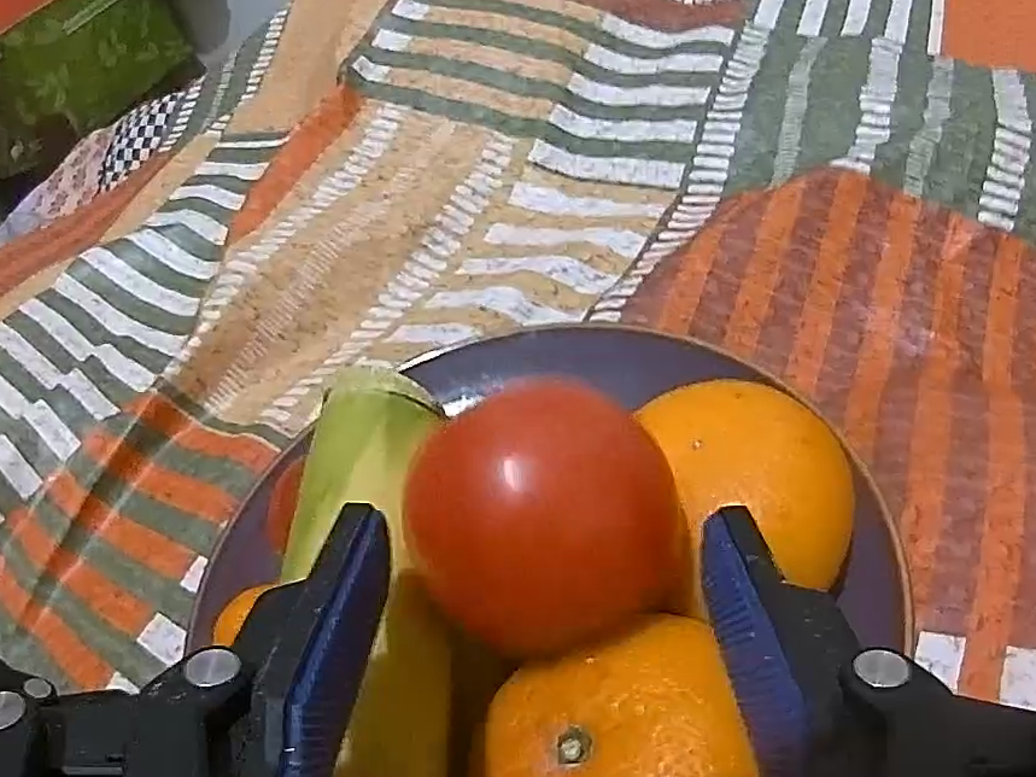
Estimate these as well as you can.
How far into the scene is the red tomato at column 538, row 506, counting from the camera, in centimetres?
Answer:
11.5 centimetres
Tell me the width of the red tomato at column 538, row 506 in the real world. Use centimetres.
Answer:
4.6 centimetres
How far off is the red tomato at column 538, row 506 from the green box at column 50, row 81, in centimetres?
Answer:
143.8 centimetres
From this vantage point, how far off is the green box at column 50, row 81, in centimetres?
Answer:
110.2 centimetres
